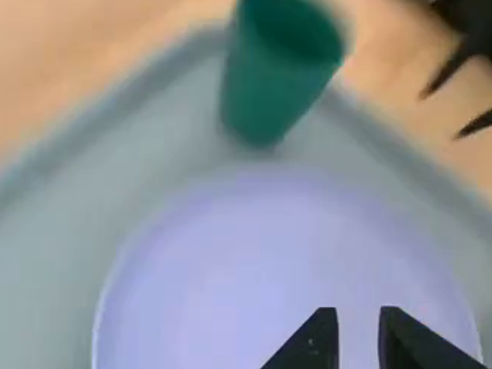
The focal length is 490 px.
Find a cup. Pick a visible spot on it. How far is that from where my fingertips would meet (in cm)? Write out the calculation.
Where the fingertips would meet: at (357, 331), depth: about 11.0 cm
Cup: at (286, 38), depth: about 34.1 cm
Forward = object depth - fingertip depth = 34.1 - 11.0 = 23.1 cm
Right of the fingertips: about -2.8 cm
Down from the fingertips: about -16.5 cm
Straight-line distance = sqrt(forward^2 + right^2 + down^2) = sqrt(23.1^2 + (-2.8)^2 + (-16.5)^2) = 28.5 cm
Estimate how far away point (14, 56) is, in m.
0.340
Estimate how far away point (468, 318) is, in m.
0.359
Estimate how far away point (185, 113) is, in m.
0.372
